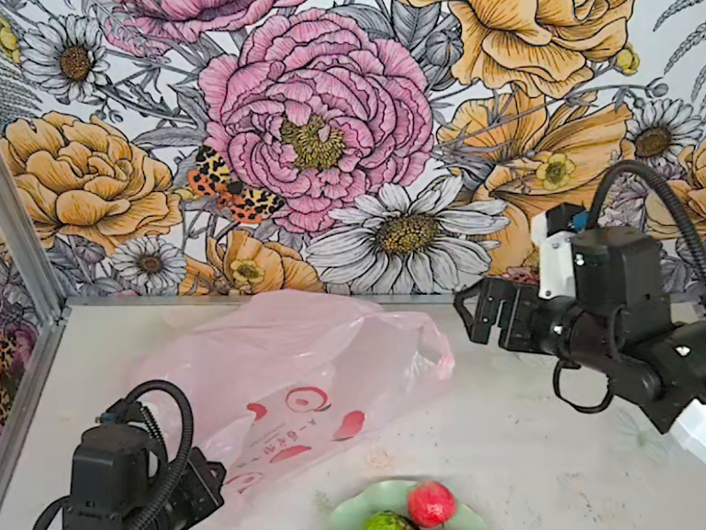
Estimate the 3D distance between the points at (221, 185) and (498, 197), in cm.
44.5
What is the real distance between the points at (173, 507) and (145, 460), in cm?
8.0
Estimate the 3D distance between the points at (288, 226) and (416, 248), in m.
0.223
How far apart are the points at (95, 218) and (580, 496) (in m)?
0.883
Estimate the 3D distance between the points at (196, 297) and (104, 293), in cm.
16.8
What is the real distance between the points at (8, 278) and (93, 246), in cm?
14.5
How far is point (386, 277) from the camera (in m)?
1.264
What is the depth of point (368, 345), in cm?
89.8
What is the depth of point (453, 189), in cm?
112.0
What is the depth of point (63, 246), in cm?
120.1
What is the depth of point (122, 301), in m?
1.287
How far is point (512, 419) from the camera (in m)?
1.082
